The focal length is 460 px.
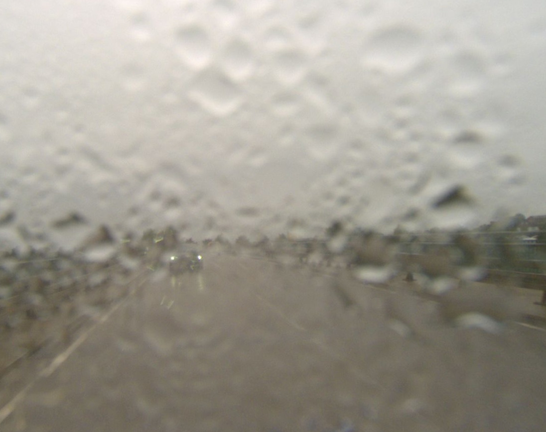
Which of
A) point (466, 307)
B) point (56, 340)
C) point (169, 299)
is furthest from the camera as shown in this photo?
point (169, 299)

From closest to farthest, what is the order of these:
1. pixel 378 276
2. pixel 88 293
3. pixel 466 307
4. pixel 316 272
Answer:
pixel 466 307
pixel 88 293
pixel 378 276
pixel 316 272

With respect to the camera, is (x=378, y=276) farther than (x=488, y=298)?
Yes

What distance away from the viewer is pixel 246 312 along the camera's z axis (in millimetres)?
10162

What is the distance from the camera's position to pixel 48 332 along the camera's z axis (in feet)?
24.7

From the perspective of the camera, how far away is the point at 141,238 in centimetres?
7436

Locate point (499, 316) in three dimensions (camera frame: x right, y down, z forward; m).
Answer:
(4.14, 1.93, 9.53)

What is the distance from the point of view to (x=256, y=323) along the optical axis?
878 centimetres

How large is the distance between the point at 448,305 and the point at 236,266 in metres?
16.3

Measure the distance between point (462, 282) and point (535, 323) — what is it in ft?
10.0

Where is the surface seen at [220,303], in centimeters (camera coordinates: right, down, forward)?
(-139, 223, 1148)

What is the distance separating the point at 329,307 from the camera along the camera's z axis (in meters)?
11.0

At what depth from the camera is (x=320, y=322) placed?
9.03m

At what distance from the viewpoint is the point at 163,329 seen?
8.41 m

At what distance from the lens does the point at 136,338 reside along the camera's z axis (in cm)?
756

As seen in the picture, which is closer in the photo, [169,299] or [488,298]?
[488,298]

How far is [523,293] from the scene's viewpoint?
9778 millimetres

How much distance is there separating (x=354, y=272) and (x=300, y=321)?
10.6 m

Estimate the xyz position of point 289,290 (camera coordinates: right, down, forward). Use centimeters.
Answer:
(41, 230, 1443)

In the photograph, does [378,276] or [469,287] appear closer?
[469,287]

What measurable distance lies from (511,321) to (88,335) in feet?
25.2

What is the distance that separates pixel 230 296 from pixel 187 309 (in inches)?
102

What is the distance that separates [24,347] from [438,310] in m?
8.30
